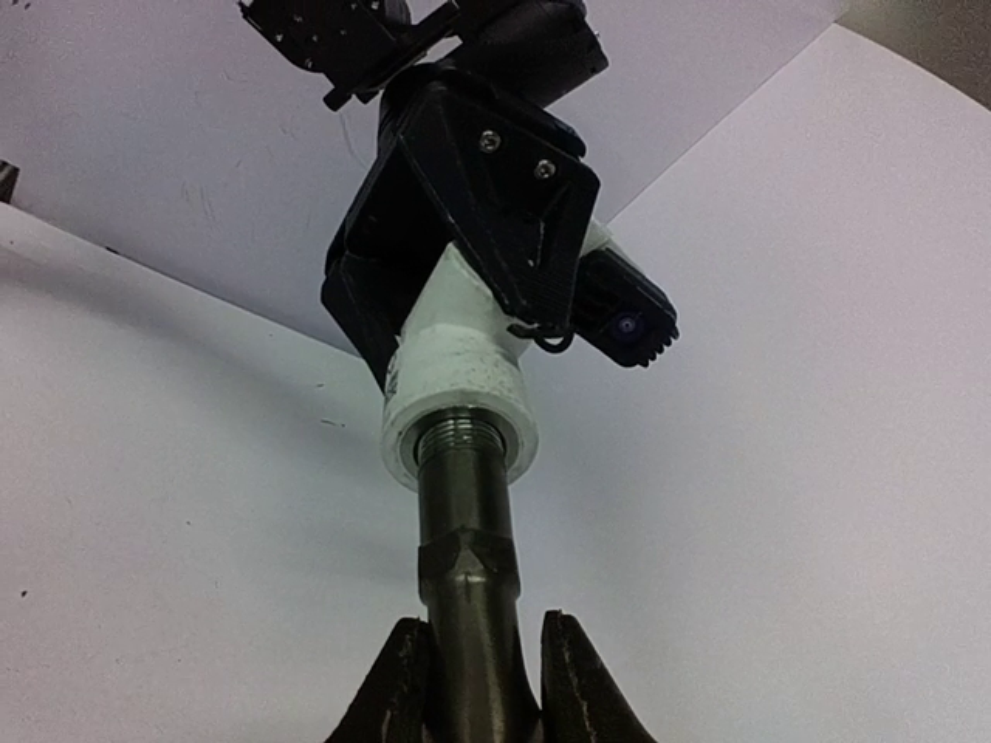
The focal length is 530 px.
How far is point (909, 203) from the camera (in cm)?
45.8
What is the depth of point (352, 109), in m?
0.555
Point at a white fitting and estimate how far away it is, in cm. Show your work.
Position in the image: (456, 359)
Endpoints: (388, 369), (518, 361)
Size in the image = sqrt((518 - 388)^2 + (369 - 361)^2) = 130 px
Real size: about 3.2 cm
Distance = focal length * real size / size in the image = 530 * 3.2 / 130 = 13.0 cm
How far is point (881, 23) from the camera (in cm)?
57.0
